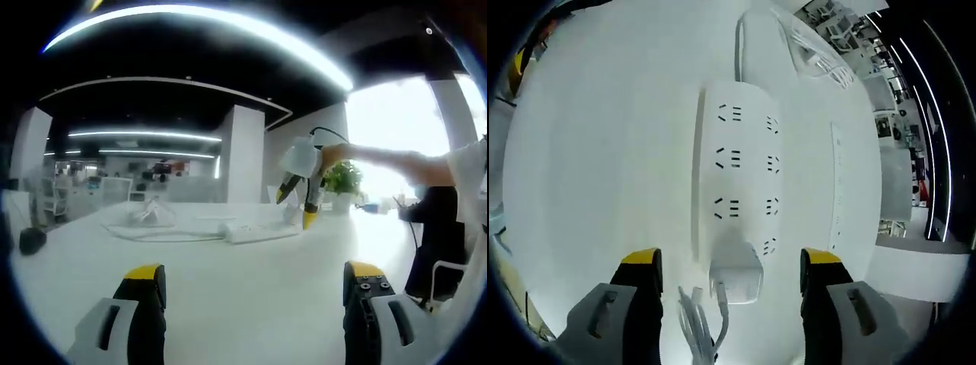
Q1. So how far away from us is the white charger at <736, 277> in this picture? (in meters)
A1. 0.086 m.

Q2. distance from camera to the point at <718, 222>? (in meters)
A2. 0.136 m.

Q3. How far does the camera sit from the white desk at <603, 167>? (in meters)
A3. 0.116 m.

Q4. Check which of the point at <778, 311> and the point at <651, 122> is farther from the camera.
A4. The point at <778, 311>.

